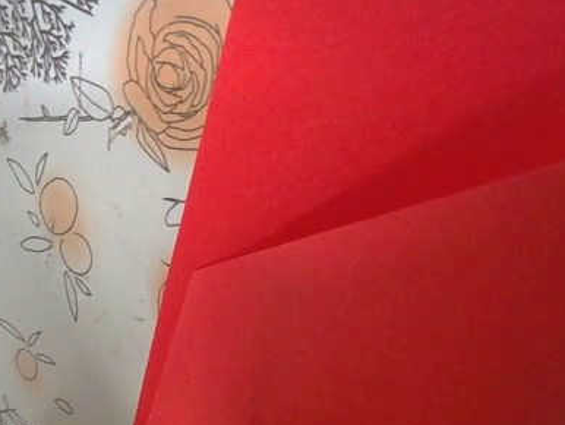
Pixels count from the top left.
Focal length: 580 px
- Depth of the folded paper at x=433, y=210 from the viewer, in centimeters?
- 6.6 centimeters
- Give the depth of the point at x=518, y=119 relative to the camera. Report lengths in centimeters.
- 6.2 centimeters
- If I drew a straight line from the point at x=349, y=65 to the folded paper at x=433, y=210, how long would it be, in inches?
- 0.8 inches
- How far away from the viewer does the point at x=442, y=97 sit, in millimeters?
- 66 millimeters
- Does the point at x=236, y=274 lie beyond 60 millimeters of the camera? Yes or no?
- yes
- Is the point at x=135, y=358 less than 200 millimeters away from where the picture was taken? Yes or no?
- yes
